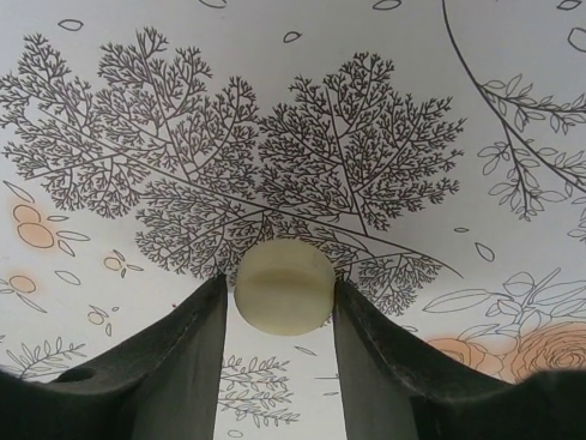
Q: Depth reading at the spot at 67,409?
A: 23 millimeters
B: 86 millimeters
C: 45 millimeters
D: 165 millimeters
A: C
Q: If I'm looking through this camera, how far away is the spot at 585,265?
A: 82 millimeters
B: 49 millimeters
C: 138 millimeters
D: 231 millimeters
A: C
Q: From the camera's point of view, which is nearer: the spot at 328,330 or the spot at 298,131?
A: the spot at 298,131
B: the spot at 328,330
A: A
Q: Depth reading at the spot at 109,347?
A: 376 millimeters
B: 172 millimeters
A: B
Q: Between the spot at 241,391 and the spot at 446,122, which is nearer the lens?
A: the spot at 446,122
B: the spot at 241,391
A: A
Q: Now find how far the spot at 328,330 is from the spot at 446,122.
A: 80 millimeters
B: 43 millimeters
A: A
